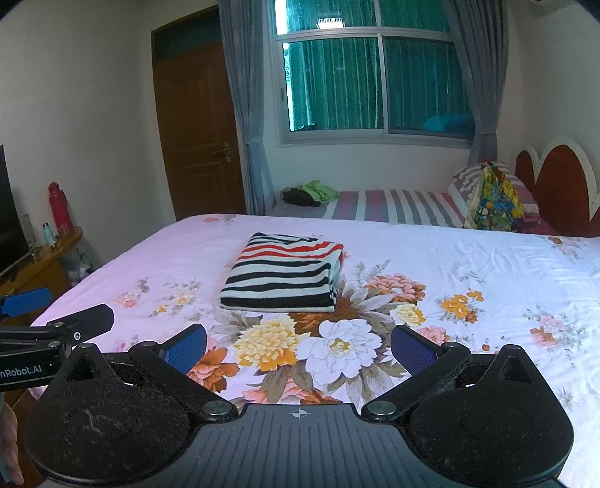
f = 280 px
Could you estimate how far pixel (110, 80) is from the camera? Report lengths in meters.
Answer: ~1.52 metres
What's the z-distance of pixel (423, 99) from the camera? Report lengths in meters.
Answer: ~1.76 metres
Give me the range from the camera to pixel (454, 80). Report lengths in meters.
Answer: ~1.61 metres
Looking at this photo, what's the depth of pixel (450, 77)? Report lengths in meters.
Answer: ~1.61 metres
